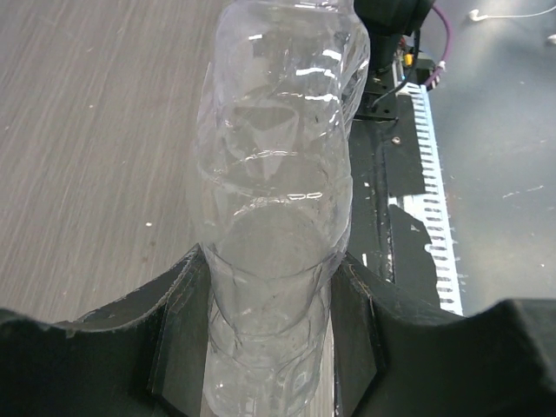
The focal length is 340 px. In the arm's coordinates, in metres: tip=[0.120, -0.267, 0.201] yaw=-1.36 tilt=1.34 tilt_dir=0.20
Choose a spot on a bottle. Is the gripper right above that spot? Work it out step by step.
Bottle: at (269, 193)
Spot straight below the gripper: (271, 252)
Error right in the image ≈ -0.003 m
Error up in the image ≈ 0.003 m
Image right, in the arm's axes = (cos(yaw), sin(yaw)) = (cos(-1.36), sin(-1.36)) = (0.209, -0.978)
Image up, in the arm's axes = (-sin(yaw), cos(yaw)) = (0.978, 0.209)
Move = error right × image right + error up × image up = -0.003 × (0.209, -0.978) + 0.003 × (0.978, 0.209) = (0.002, 0.004) m
New position = tip + move = (0.120, -0.267) + (0.002, 0.004) = (0.122, -0.263) m
Length of the move = √(0.002² + 0.004²) = 0.004 m
Lined up (within 0.02 m)? 0.004 < 0.02, so yes
